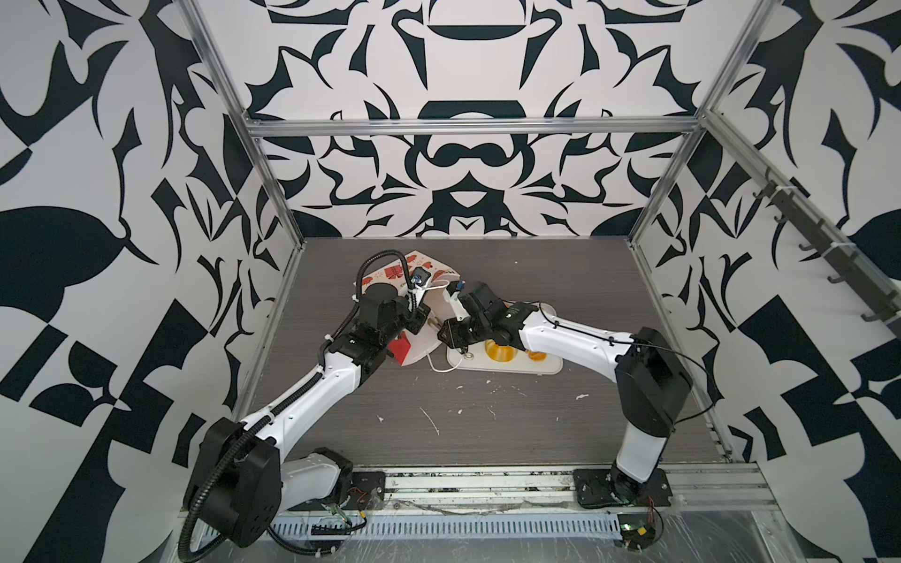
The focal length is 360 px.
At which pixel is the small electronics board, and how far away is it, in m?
(640, 528), 0.712 m
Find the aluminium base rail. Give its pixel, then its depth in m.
(740, 489), 0.769 m
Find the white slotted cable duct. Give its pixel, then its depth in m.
(283, 528), 0.711 m
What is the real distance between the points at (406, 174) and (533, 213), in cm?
44.3
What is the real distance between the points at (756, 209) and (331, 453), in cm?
103.0
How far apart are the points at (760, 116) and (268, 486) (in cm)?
112.7
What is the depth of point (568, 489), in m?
0.762
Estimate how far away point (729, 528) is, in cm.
71.0
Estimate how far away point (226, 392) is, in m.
0.895
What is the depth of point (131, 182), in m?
0.618
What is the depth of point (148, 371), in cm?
65.6
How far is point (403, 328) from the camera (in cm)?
70.9
